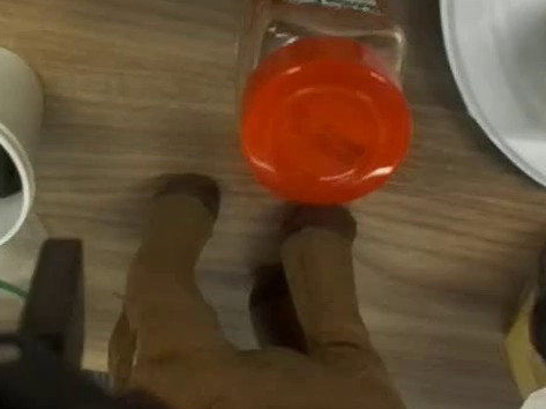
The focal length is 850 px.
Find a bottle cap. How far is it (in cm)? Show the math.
Pixel: (326, 111)
Opposite edges: (241, 121), (410, 121)
Span in the image = 410 − 241 = 169 px
Actual span ≈ 4.3 cm
Depth = focal length × actual span ÷ span in the image = 850 × 4.3 ÷ 169 = 21.6 cm
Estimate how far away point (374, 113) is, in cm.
21.4
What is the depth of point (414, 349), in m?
0.396
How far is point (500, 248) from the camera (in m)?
0.362
